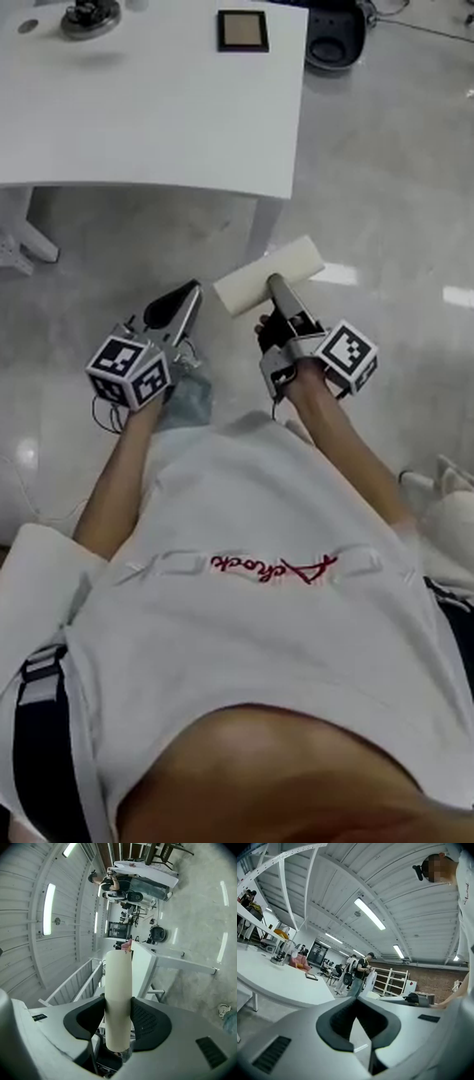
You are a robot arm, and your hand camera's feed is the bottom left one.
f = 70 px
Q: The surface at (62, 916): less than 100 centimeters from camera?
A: Nope
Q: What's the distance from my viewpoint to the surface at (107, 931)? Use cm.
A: About 490.1 centimeters
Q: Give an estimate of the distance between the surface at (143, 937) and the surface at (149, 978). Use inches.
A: About 105.7 inches
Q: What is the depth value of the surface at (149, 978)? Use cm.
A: About 30.8 centimeters
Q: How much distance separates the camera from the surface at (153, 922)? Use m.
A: About 1.718 meters
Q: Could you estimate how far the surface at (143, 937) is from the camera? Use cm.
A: About 264.3 centimeters
